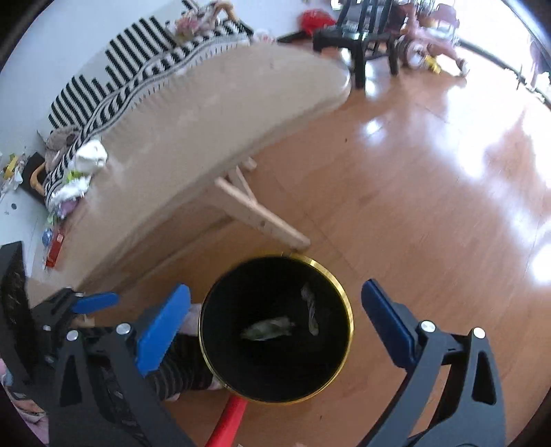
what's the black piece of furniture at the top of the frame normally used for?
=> It's a chair, so it's for sitting on.
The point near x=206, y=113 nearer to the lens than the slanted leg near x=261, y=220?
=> Yes
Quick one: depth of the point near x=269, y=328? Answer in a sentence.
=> Seen from the camera, the point near x=269, y=328 lies at a depth of 18 inches.
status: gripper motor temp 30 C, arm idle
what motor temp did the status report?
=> 30 C
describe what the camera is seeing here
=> A gripper is over a round black bin with a couple of items inside, on a shiny brown floor beside a beige surface with striped fabric and clutter at its far side.
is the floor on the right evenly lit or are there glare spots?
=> bright glare spots
